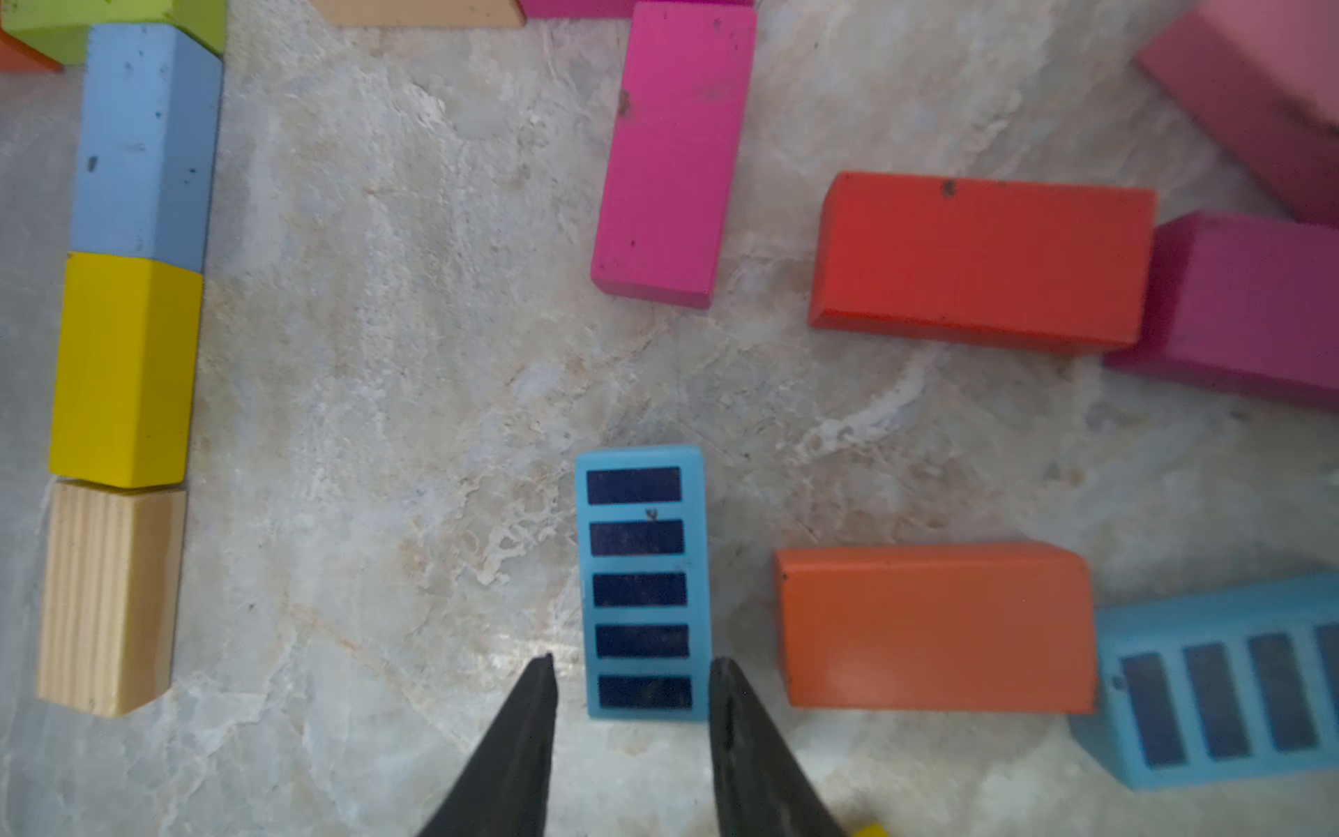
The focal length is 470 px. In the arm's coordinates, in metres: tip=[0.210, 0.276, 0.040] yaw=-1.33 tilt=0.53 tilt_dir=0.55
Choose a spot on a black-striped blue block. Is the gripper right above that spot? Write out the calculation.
Black-striped blue block: pixel (640, 579)
Going straight down, the gripper lands at: (650, 665)
Error right in the picture ≈ -0.003 m
Error up in the picture ≈ 0.017 m
Picture right, in the arm's axes = (cos(yaw), sin(yaw)) = (cos(-1.33), sin(-1.33)) = (0.238, -0.971)
Picture up, in the arm's axes = (-sin(yaw), cos(yaw)) = (0.971, 0.238)
Move = error right · picture right + error up · picture up = -0.003 · (0.238, -0.971) + 0.017 · (0.971, 0.238) = (0.016, 0.007) m
Target = tip + move = (0.210, 0.276) + (0.016, 0.007) = (0.226, 0.283) m
Length of the move = √(0.016² + 0.007²) = 0.017 m
Lined up (within 0.02 m)? 0.017 < 0.02, so yes
